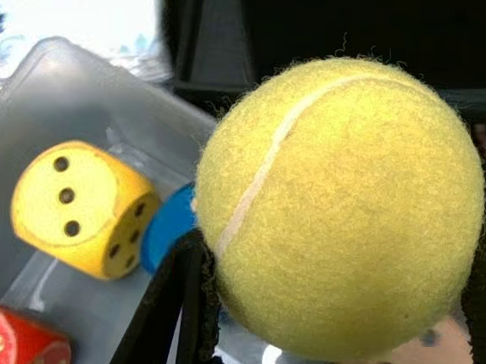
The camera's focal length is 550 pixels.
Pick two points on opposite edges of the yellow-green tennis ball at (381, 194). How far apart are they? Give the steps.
Physical size ≈ 5.1 cm
Edge pixels: (213, 251), (480, 161)
Apparent size = sqrt((480 - 213)^2 + (251 - 161)^2) = 282 px
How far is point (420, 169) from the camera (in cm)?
9.3
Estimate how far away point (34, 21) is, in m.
0.277
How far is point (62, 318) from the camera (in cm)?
27.9
